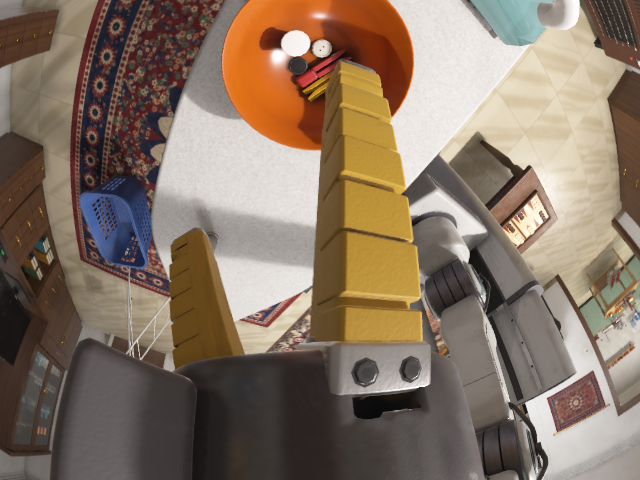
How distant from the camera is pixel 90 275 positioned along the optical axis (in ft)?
5.94

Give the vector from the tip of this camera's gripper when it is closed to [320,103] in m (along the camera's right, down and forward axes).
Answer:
(0.010, -0.154, 0.154)

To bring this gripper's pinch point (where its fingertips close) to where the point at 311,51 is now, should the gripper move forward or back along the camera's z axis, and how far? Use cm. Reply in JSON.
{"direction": "forward", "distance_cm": 11.5}

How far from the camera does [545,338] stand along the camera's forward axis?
1.200 feet

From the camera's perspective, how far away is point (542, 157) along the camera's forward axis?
1.29 m

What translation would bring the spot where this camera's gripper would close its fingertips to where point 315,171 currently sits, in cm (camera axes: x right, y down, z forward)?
(0.3, -8.5, 23.8)

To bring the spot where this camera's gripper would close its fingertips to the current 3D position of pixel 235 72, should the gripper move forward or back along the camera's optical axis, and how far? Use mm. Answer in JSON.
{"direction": "forward", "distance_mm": 77}

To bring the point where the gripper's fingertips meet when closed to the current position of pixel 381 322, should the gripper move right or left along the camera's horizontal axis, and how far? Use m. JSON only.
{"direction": "right", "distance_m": 0.020}

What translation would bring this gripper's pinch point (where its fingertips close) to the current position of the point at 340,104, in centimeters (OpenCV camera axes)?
(1.5, -2.0, -7.5)

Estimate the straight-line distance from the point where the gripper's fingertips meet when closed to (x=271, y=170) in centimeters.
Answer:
25.4

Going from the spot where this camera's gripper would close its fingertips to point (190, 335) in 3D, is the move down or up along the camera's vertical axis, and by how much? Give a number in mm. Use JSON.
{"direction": "down", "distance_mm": 54}

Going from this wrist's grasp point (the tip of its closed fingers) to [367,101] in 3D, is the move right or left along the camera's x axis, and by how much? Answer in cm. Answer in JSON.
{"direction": "right", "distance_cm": 2.4}

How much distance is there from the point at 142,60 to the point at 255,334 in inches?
101.99

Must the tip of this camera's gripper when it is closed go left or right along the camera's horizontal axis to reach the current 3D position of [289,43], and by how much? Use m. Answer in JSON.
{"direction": "left", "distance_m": 0.021}

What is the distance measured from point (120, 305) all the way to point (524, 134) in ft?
12.68

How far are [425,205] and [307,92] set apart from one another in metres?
0.34

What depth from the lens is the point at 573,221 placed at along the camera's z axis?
1775mm

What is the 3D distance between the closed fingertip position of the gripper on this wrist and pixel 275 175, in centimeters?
25.7

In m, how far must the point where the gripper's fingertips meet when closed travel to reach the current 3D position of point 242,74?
0.20

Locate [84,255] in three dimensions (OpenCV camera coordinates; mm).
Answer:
(-2090, 138, 1619)
